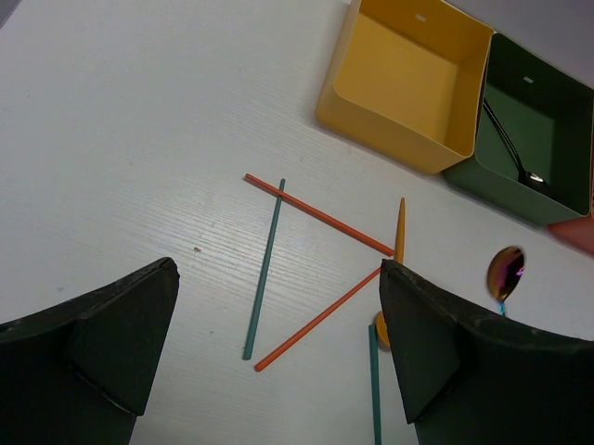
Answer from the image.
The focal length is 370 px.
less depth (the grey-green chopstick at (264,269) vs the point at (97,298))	point at (97,298)
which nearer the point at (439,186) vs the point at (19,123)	point at (19,123)
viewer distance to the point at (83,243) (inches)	13
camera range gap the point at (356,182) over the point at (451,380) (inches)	13
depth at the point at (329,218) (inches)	16
